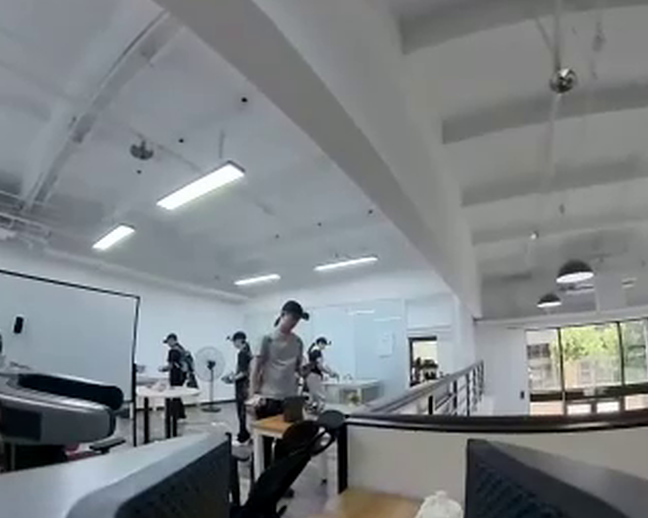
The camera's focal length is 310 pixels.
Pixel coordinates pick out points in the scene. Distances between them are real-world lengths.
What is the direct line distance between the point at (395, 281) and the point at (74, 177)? 613 centimetres
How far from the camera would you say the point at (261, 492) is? 89 centimetres
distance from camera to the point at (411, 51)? 225 centimetres
